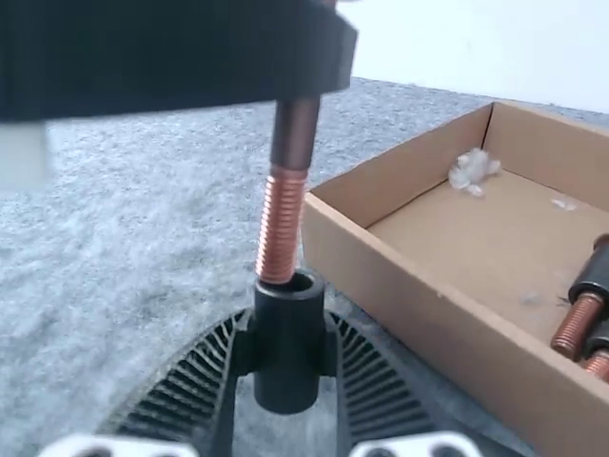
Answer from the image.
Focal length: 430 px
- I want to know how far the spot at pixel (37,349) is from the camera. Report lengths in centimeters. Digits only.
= 16.5
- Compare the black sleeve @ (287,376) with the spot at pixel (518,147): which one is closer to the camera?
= black sleeve @ (287,376)
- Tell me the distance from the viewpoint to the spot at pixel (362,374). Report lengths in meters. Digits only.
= 0.095
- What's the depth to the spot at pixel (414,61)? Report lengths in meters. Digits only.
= 0.422
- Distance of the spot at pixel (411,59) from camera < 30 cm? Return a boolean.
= false
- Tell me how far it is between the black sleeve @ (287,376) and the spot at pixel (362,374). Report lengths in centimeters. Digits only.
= 2.4
